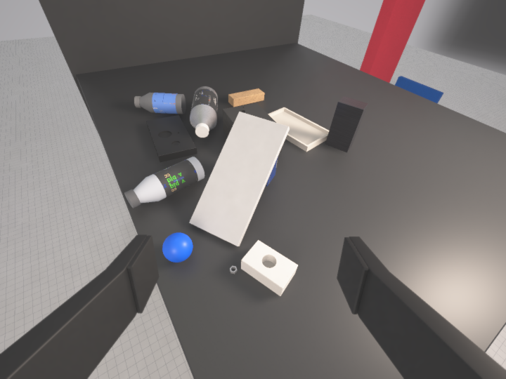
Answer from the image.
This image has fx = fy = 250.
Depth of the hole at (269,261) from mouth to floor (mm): 18
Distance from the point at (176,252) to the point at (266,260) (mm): 132
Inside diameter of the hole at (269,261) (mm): 21
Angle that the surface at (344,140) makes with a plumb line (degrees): 0
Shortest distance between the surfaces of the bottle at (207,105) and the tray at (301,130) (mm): 109
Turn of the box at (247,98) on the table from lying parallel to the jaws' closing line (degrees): 31
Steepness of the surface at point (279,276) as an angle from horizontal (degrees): 0
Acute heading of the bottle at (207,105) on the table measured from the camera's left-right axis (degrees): 85
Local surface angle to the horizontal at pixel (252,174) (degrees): 37
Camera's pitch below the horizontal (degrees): 45
